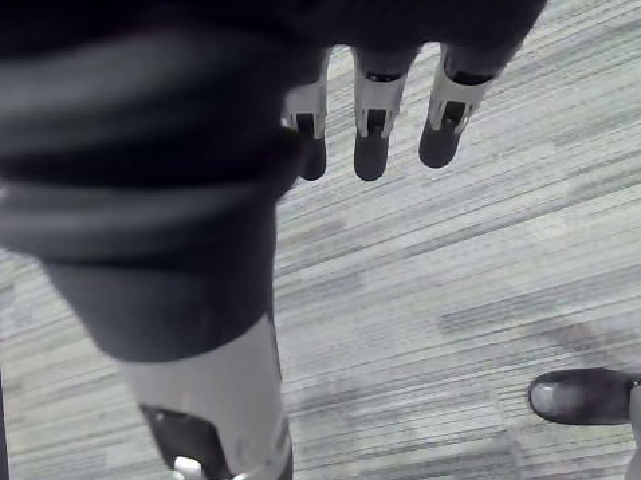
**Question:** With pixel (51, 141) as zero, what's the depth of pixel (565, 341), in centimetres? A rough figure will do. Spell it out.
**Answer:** forty-six centimetres

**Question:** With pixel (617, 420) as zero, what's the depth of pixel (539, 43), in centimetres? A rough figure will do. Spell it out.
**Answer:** eighteen centimetres

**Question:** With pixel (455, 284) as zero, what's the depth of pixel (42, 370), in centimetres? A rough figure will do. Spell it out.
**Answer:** thirty centimetres

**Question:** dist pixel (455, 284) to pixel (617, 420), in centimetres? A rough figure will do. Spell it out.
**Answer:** twenty-four centimetres

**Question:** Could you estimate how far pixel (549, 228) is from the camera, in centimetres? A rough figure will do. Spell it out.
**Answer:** fifty-five centimetres

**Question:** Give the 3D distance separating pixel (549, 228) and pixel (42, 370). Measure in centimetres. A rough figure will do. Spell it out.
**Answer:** one hundred two centimetres

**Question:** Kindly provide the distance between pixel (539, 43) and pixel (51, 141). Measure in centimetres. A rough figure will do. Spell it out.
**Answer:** seventy-four centimetres

